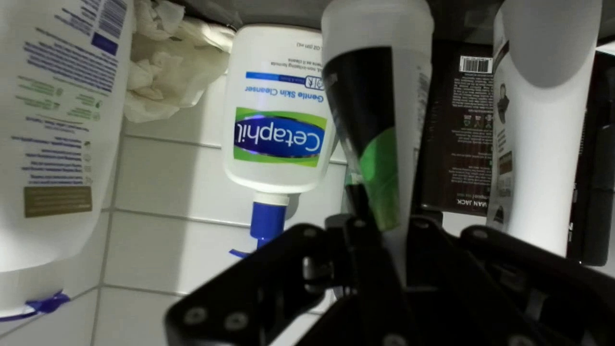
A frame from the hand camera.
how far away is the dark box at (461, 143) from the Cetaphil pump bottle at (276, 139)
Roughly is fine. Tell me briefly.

They're about 15 cm apart.

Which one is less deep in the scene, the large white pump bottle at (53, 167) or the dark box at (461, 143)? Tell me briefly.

The large white pump bottle is closer to the camera.

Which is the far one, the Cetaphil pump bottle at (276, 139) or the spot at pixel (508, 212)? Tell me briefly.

The Cetaphil pump bottle at (276, 139) is the farther one.

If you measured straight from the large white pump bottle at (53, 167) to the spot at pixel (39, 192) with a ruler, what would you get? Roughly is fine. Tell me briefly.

approx 2 cm

